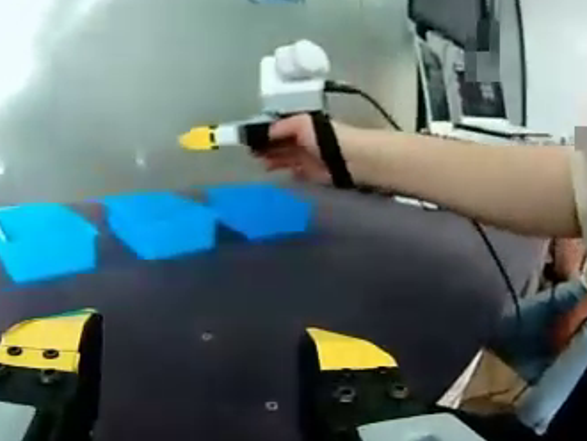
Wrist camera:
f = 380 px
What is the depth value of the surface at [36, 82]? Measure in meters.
approx. 0.565 meters
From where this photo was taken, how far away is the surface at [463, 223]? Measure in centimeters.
approx. 70.1 centimeters
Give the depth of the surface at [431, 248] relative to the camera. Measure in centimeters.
approx. 57.3 centimeters
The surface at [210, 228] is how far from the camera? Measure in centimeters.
approx. 51.5 centimeters
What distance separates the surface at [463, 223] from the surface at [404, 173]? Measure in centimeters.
approx. 41.7 centimeters
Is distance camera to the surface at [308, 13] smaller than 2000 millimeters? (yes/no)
yes
